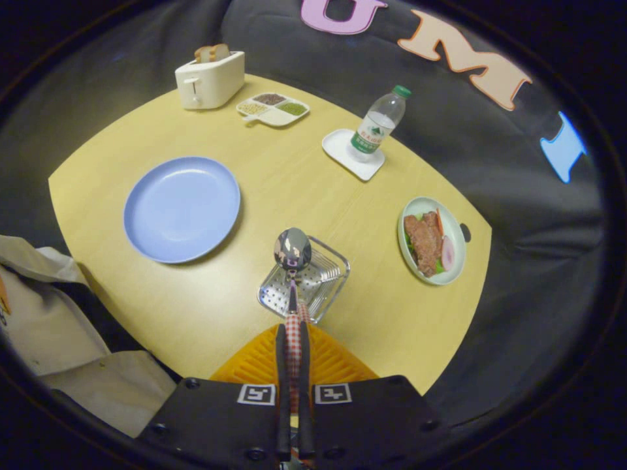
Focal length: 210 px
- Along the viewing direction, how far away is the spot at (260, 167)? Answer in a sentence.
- The camera sees the spot at (260, 167) at a depth of 38.2 cm.
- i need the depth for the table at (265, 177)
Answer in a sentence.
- In camera coordinates, the table at (265, 177) has a depth of 37.7 cm.
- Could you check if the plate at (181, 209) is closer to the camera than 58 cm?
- yep
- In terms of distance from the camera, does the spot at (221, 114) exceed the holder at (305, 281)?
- yep
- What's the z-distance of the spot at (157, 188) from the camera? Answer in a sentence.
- The photo places the spot at (157, 188) at a depth of 30.5 cm.
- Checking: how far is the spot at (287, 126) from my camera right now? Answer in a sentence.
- Judging by eye, the spot at (287, 126) is 44.0 cm from the camera.
